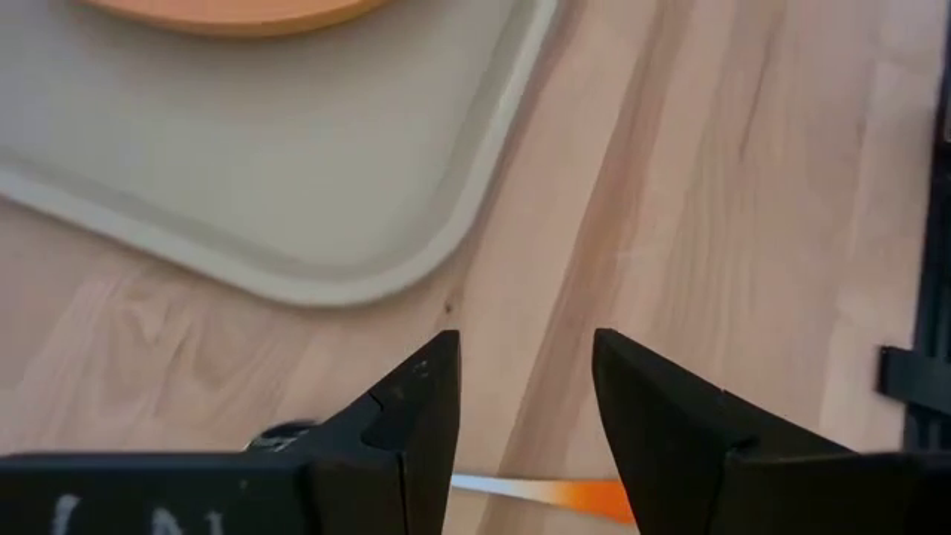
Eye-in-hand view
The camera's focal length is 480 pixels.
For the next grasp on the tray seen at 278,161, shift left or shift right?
Left.

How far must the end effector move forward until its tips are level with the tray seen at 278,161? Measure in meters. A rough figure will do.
0.13 meters.

